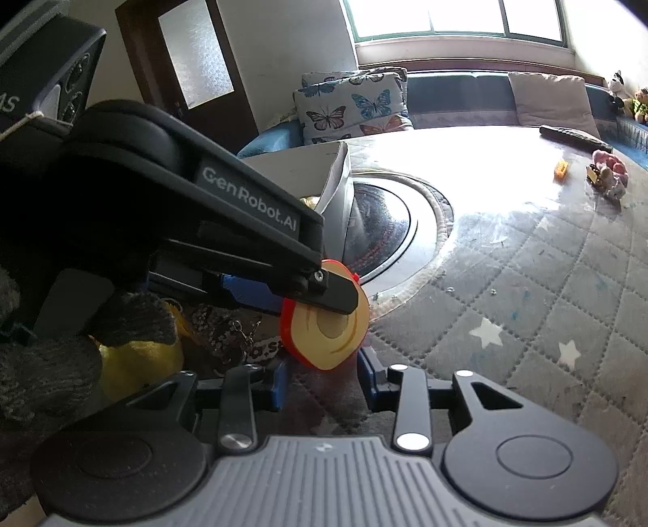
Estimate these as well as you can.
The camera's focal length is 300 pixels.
Where along the depth axis is the surface at (301, 65), counting from the camera?
About 1595mm
Would the surface at (79, 271) be more than 40mm from the camera in this shot? True or false?
True
Find the distance between the surface at (243, 122) and the surface at (551, 100).
About 2159mm
So how far away from us is the surface at (525, 412) in this picture?
About 58mm
Is the surface at (274, 202) more in the foreground than the surface at (214, 116)? True or false?
True
Estimate the distance between the camera and the surface at (243, 122).
About 2006mm
how far apart the surface at (301, 65) and the surface at (525, 412)
About 2102mm
